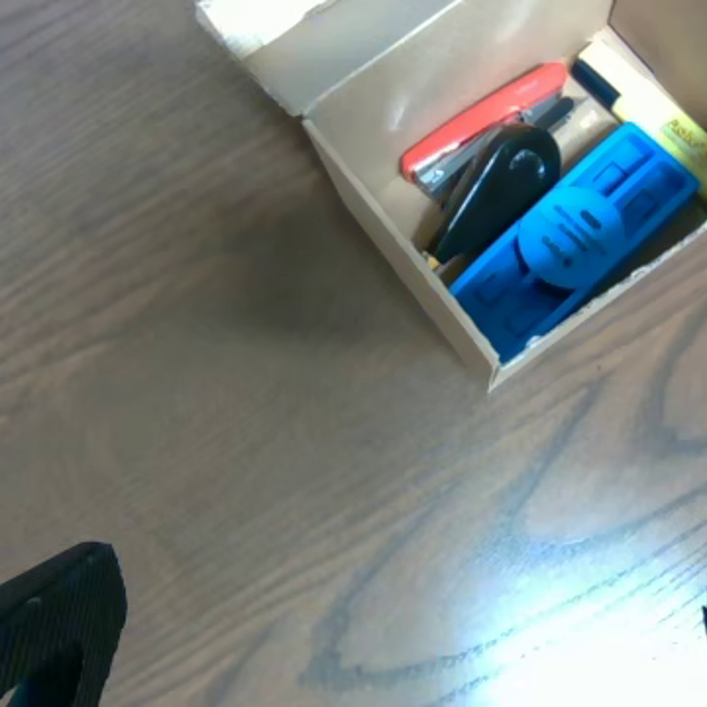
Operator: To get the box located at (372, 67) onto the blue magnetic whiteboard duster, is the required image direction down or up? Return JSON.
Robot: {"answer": "down"}
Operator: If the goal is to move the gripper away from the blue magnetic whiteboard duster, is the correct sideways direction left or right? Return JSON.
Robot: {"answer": "left"}
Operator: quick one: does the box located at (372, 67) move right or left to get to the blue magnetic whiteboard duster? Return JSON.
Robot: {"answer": "right"}
